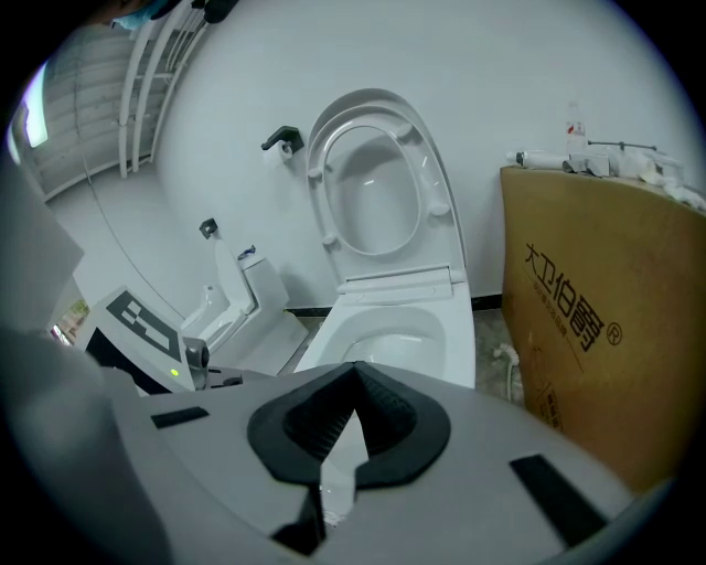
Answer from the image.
### Is pixel column 407, row 222 nearer the camera than pixel column 253, row 331 is? Reply YES or NO.
YES

### Say the depth of pixel column 493, row 201. Give it in centimetres.
48.7 centimeters

### Figure out whether pixel column 284, row 262 or pixel column 392, row 142 is nearer the camera.
Pixel column 392, row 142

### Work out how much farther pixel column 286, row 136 lies from the camera than pixel column 447, row 182 does. Give it in centimetres.
26.3 centimeters

### Measure pixel column 447, row 182 to pixel column 407, row 222, straight line. Give it in centimetres.
13.8 centimeters

### How far is it from pixel column 253, row 331 over to pixel column 284, row 262 in centimetres?
51.2 centimeters

### Q: distance between pixel column 286, row 136 and pixel column 493, row 201 in centimetres?
90.1 centimeters

